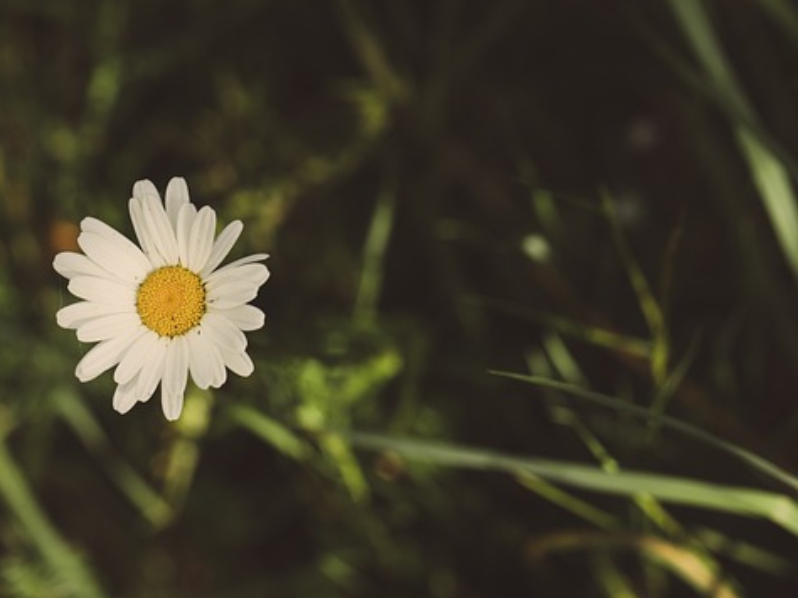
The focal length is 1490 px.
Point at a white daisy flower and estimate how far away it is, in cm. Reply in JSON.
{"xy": [162, 299], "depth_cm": 28.0}
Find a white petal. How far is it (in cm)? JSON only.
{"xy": [174, 379], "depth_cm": 27.1}
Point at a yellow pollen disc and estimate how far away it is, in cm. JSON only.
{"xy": [172, 300], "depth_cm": 27.9}
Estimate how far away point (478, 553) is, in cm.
38.8
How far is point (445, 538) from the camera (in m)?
0.39
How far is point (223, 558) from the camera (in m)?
0.41
